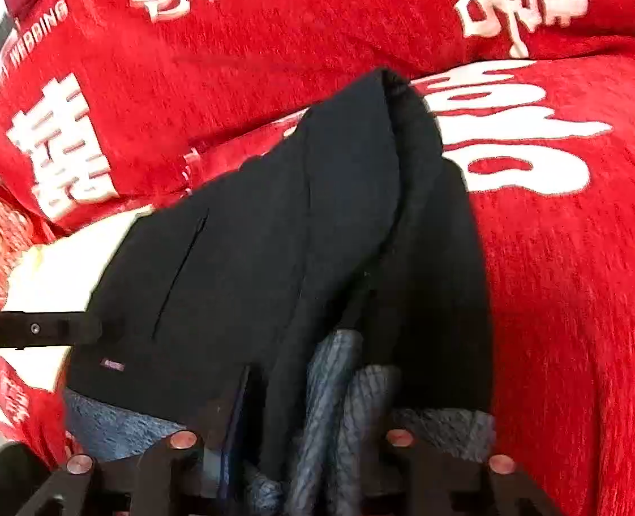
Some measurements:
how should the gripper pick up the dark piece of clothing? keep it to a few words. pinch a fold and lift gently
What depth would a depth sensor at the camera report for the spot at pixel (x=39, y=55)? 47.6 cm
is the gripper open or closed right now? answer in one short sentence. the gripper looks open, with its jaws spread apart.
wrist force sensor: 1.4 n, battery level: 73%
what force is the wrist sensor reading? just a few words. 1.4 n
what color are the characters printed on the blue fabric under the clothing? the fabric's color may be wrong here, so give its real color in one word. red
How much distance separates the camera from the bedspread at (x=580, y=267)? 12.9 cm
